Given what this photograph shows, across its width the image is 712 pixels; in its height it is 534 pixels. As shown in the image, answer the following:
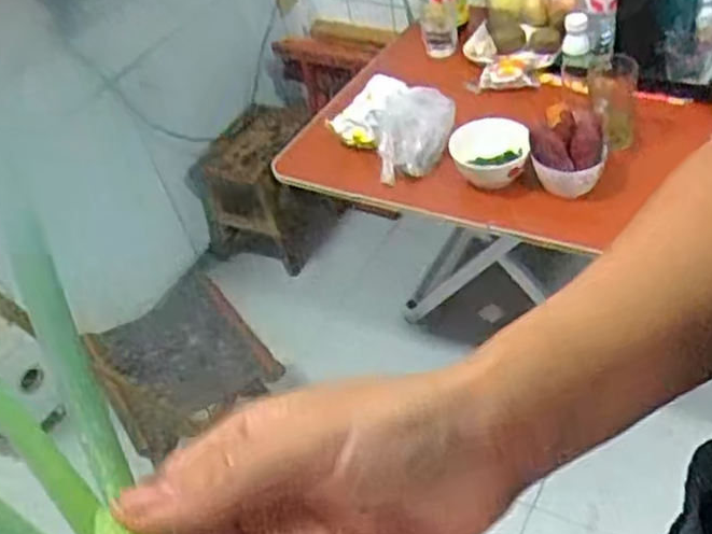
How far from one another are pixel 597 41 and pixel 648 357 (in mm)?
1219

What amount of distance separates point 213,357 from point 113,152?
66.0 centimetres

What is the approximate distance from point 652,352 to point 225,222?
1631mm

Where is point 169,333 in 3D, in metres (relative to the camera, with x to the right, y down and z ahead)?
(-0.307, 0.114, 1.376)

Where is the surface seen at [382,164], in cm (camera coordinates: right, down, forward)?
(4.7, -16.4, 127.8)

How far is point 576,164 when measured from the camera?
1.143 metres

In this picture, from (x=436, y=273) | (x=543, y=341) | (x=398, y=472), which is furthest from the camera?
(x=436, y=273)

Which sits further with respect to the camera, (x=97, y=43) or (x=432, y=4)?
(x=97, y=43)

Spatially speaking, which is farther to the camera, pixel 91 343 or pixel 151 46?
pixel 151 46

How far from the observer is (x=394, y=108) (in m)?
1.325

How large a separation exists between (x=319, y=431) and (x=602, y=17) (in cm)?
129.5

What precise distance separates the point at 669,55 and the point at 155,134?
1093mm

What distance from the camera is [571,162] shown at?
1.145 m

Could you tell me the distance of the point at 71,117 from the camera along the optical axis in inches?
67.73

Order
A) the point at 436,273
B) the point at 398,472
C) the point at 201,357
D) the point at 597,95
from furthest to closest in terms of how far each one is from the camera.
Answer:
1. the point at 436,273
2. the point at 201,357
3. the point at 597,95
4. the point at 398,472

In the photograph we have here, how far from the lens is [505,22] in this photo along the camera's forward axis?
1557mm

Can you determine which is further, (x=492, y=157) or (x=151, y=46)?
(x=151, y=46)

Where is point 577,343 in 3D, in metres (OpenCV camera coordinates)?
(0.074, 0.026, 0.254)

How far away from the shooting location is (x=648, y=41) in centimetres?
137.9

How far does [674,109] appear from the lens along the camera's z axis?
4.266 ft

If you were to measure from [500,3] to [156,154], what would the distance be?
0.814m

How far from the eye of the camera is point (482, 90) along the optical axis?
143.5 centimetres

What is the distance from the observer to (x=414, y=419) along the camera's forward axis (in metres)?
0.219
